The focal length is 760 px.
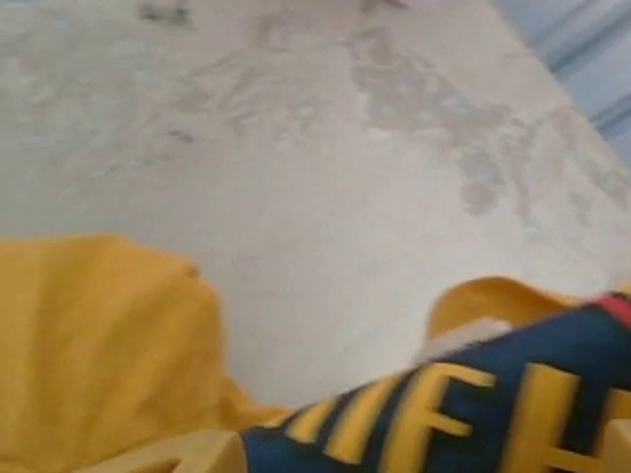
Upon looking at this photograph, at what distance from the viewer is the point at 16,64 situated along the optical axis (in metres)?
0.333

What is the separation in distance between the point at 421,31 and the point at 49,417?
0.383 meters

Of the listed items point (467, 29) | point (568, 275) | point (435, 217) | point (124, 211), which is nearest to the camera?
point (124, 211)

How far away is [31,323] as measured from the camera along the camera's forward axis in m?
0.255

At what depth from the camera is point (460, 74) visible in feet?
1.760

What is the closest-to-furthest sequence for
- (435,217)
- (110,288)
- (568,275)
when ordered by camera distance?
(110,288) < (435,217) < (568,275)

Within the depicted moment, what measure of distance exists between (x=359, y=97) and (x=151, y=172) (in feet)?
0.521

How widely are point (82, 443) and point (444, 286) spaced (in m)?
0.236

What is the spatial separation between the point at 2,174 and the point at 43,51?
2.64 inches

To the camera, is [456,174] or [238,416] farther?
[456,174]

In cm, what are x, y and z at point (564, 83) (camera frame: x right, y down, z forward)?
(23.9, -14.6, 69.4)

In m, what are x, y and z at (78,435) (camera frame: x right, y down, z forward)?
(-0.073, 0.061, 0.249)

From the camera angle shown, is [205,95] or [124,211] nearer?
[124,211]

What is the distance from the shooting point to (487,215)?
48.4 cm

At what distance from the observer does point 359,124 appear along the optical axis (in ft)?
1.471

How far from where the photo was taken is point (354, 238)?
40.6 cm

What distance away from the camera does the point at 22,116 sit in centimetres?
32.5

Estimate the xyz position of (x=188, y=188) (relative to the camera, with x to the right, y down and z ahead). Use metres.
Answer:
(-0.058, -0.023, 0.358)

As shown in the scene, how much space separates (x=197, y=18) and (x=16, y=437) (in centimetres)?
24.5

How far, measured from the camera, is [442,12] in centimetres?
56.1

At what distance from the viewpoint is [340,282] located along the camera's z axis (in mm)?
387

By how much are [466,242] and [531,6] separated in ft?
1.064

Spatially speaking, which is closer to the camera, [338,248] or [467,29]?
[338,248]
